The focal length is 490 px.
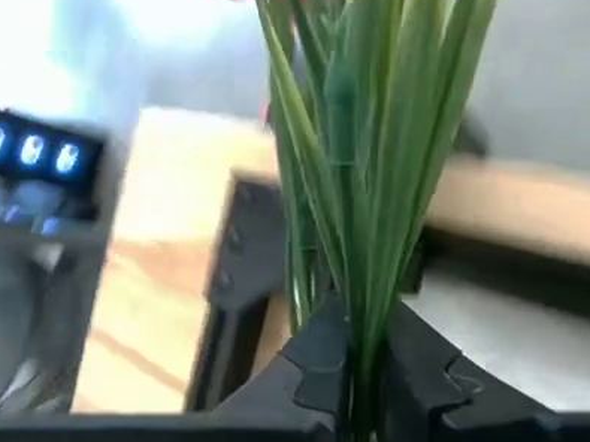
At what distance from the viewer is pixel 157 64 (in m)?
1.702

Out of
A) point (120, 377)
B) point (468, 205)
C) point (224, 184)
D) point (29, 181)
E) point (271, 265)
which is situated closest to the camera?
point (468, 205)

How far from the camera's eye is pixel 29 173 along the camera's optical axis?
154.4cm

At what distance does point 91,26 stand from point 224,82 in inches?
34.26

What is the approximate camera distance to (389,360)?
7.4 cm

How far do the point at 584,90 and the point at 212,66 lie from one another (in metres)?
1.472

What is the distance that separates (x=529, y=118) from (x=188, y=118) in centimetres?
17.7

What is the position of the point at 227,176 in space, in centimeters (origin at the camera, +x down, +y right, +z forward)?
(-2.2, -3.4, 24.6)

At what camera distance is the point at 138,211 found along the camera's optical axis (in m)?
0.297

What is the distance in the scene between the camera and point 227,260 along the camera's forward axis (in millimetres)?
223

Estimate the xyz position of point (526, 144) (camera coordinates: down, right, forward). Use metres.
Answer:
(-0.029, 0.089, 0.182)

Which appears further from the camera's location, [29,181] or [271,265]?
[29,181]

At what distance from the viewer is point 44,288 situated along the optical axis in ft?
6.133

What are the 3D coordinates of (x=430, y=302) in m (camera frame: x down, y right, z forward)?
(0.033, 0.055, 0.193)

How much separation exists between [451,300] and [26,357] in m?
2.072

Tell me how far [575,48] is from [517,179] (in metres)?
0.059

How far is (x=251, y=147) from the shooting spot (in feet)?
0.779

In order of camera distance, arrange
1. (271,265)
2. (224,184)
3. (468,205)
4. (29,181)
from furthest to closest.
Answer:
(29,181) → (224,184) → (271,265) → (468,205)

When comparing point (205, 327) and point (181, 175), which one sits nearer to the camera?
point (205, 327)

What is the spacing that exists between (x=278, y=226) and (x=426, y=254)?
0.064 metres

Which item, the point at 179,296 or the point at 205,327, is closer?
the point at 205,327

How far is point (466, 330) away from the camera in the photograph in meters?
0.183

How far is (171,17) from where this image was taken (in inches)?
66.61
